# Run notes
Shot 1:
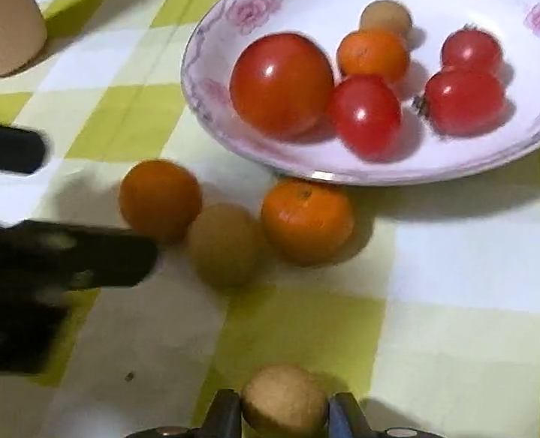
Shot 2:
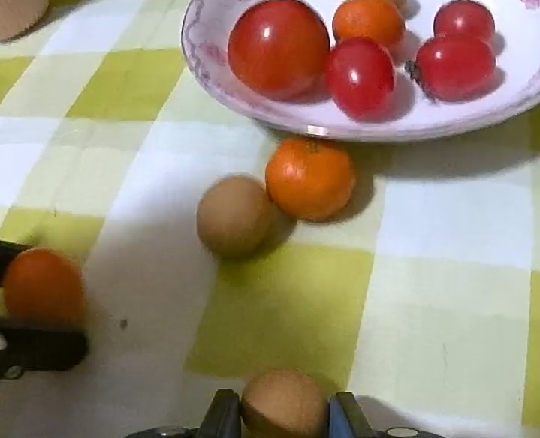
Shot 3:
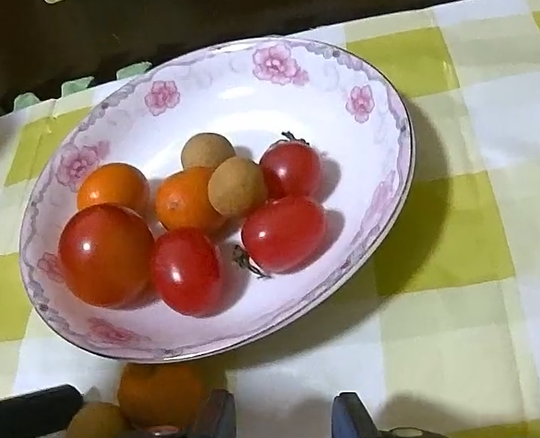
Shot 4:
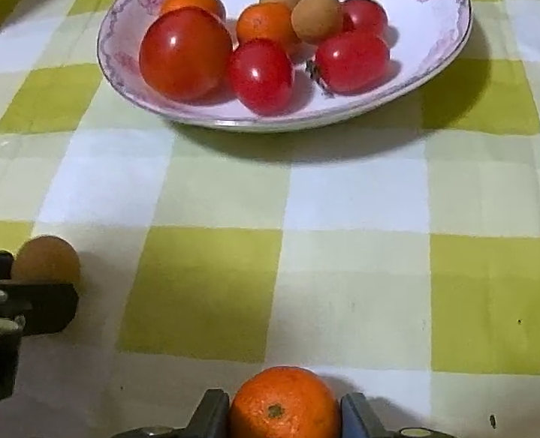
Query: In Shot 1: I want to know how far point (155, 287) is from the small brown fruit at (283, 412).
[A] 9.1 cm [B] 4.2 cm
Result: [A]
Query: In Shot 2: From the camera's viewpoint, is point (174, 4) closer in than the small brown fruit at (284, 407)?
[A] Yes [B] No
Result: [B]
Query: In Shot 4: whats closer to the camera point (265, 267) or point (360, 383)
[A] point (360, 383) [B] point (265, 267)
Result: [A]
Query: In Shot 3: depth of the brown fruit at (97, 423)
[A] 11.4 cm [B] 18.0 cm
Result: [B]
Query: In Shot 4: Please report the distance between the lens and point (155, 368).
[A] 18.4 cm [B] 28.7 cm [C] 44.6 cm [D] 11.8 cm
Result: [A]
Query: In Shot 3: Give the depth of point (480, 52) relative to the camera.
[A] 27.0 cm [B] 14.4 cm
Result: [A]
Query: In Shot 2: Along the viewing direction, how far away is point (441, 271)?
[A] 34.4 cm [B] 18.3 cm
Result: [B]
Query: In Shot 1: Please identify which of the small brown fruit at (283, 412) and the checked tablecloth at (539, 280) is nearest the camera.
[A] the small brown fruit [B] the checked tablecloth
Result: [A]
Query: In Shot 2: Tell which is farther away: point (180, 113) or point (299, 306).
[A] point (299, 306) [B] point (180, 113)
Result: [B]
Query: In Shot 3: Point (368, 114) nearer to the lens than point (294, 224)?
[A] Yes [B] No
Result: [B]
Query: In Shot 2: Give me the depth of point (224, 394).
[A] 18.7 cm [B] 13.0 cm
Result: [B]
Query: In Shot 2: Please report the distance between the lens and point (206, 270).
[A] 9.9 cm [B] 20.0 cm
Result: [B]
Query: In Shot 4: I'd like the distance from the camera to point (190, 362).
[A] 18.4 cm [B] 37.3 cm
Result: [A]
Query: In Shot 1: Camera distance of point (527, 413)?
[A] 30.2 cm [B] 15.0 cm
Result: [B]
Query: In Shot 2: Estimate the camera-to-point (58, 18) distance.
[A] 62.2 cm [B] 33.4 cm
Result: [B]
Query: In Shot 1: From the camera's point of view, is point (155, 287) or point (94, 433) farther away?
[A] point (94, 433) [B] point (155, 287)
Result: [B]
